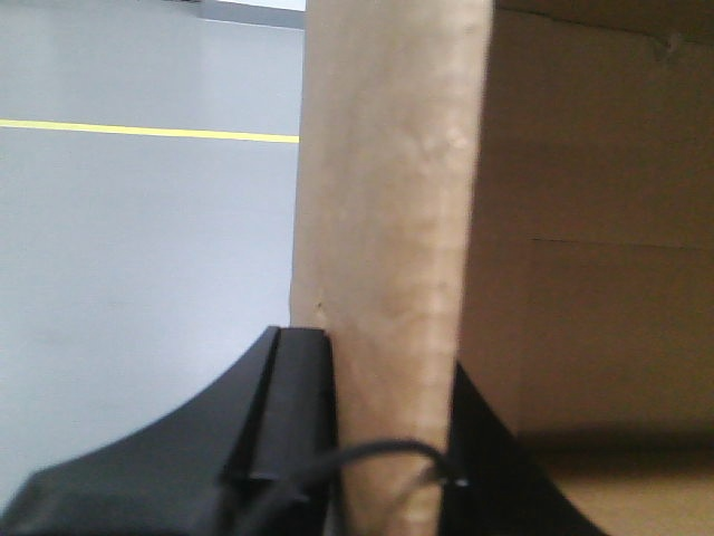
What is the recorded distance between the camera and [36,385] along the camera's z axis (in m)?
1.31

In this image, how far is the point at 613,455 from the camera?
35.7 cm

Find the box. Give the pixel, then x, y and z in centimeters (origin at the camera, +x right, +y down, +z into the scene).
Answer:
(391,223), at (0.7, -0.3, 7.9)

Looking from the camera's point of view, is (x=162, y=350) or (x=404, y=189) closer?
(x=404, y=189)

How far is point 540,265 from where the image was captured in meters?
0.34

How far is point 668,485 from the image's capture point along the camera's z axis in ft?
1.08

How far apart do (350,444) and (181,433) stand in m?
0.03

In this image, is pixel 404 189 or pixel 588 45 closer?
pixel 404 189

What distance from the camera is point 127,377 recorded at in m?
1.29

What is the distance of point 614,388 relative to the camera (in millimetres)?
357

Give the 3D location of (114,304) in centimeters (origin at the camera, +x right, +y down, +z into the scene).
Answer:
(-57.1, 15.1, 139.9)

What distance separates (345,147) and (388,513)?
7.0cm

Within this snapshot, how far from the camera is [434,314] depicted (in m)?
0.07

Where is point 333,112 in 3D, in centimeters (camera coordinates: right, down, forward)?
(-0.2, -3.2, 13.4)

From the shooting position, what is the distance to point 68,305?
1.44 metres

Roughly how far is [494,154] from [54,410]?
126.4 cm

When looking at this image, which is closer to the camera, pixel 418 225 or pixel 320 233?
pixel 418 225
